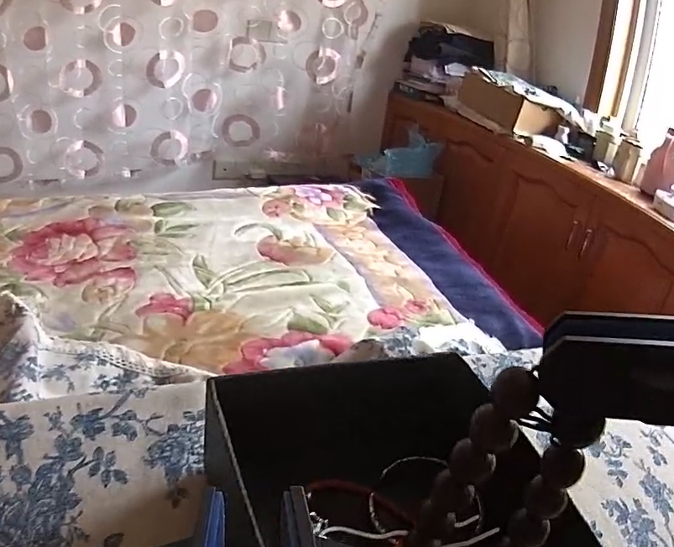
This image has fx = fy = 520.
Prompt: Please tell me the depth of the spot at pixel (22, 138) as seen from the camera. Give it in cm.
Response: 163 cm from the camera.

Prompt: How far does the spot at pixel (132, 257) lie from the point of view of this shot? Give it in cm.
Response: Close to 98 cm.

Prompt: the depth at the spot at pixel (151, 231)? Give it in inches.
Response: Estimated at 43 in.

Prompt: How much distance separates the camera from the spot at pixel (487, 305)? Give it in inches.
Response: I'd estimate 42 in.

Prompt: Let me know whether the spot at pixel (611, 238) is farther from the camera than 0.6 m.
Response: Yes.

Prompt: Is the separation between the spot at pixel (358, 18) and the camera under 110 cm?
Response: No.

